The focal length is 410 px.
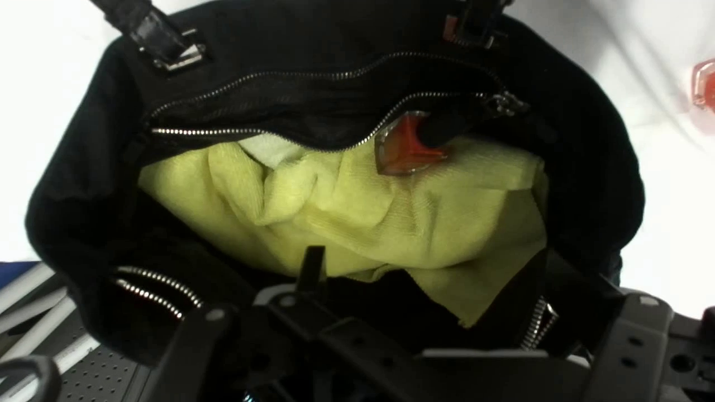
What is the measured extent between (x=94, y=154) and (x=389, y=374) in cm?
15.8

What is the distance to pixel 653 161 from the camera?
0.287 metres

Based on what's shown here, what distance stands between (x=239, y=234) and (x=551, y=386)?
0.752ft

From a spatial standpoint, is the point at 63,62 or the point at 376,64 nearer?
the point at 376,64

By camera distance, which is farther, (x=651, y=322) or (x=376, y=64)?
(x=376, y=64)

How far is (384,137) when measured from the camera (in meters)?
0.253

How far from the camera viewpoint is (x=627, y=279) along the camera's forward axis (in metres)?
0.335

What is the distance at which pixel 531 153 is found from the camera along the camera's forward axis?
228mm

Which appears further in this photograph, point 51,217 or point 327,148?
point 327,148

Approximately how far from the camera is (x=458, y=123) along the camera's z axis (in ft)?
0.709

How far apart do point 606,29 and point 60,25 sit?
0.351 m

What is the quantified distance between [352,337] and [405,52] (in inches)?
5.80

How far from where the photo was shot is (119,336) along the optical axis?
183mm

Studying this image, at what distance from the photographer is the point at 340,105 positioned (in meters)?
0.218

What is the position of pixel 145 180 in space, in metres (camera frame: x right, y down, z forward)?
(-0.131, -0.014, 0.251)

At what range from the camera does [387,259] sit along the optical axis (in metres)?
0.271

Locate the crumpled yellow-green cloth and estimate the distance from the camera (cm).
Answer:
[346,207], 27.0 cm

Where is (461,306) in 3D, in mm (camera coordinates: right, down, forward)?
(69, 70, 279)
